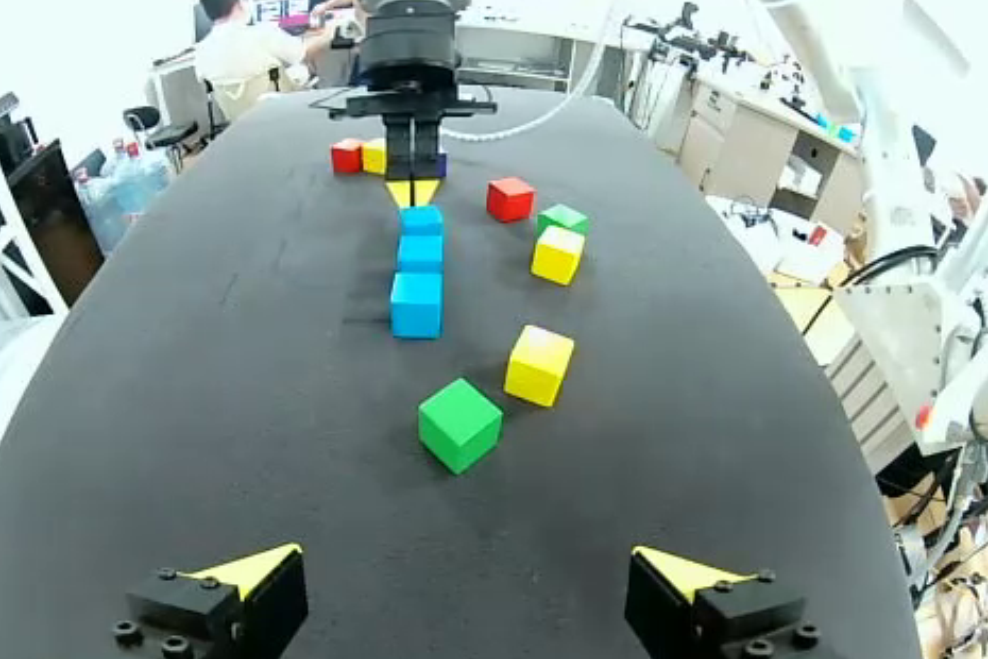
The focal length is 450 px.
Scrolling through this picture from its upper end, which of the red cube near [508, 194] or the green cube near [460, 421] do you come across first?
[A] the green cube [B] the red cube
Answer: B
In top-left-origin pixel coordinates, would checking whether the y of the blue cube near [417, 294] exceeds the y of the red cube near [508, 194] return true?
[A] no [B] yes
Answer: B
